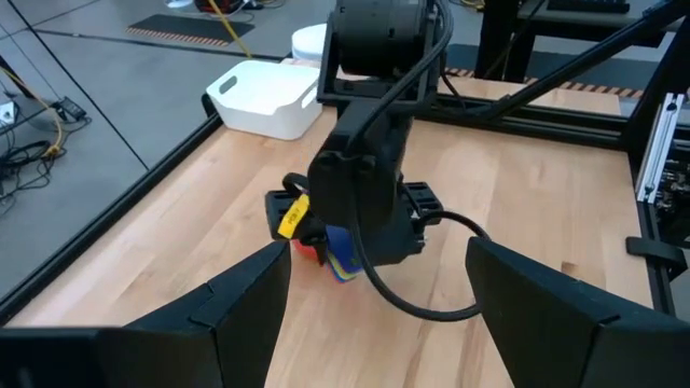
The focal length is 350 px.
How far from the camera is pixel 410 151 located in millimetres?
607

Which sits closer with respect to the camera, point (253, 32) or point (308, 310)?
point (308, 310)

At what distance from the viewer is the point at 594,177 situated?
1.721 ft

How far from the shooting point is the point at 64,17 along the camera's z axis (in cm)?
401.7

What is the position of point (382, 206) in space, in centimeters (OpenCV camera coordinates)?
(2.2, 0.6, 22.3)

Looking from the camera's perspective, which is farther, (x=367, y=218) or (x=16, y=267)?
(x=16, y=267)

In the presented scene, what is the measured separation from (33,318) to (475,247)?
0.575m

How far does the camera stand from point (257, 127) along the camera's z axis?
0.664 meters

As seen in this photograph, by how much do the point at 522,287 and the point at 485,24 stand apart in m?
0.963

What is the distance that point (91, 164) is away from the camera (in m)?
2.095

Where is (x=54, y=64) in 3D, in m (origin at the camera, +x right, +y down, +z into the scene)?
(-2.643, -1.196, 3.112)

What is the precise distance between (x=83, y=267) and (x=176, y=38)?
11.578 feet

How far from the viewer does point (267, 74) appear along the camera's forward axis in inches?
28.24

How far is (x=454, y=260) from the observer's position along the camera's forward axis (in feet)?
1.468

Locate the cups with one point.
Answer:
[336,253]

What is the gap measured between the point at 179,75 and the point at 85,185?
1.244 metres

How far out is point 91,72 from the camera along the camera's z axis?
298.8cm

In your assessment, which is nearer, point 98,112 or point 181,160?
point 181,160

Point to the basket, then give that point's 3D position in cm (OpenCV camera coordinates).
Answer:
[264, 97], at (-17.5, -20.9, 73.4)
